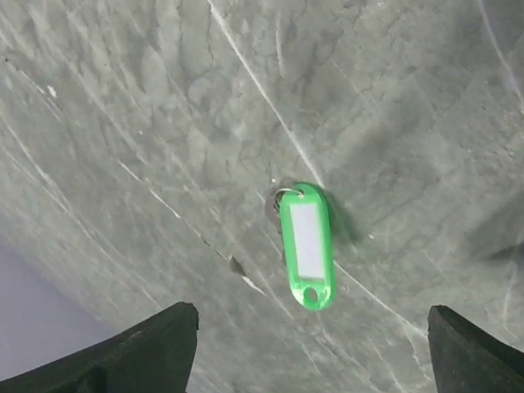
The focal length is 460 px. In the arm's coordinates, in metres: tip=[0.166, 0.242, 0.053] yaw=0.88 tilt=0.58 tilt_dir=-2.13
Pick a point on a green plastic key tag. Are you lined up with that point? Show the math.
Green plastic key tag: at (303, 205)
Where the gripper would land: (375, 227)
Gap right in the picture ≈ -0.027 m
Gap up in the picture ≈ 0.003 m
Picture right, in the arm's axes = (cos(yaw), sin(yaw)) = (cos(0.88), sin(0.88)) = (0.637, 0.771)
Picture up, in the arm's axes = (-sin(yaw), cos(yaw)) = (-0.771, 0.637)
Move = gap right × picture right + gap up × picture up = -0.027 × (0.637, 0.771) + 0.003 × (-0.771, 0.637) = (-0.020, -0.019) m
New position = tip + move = (0.166, 0.242) + (-0.020, -0.019) = (0.146, 0.223) m
Length of the move = √((-0.020)² + (-0.019)²) = 0.028 m
Lined up (within 0.02 m)? 0.028 ≥ 0.02, so no
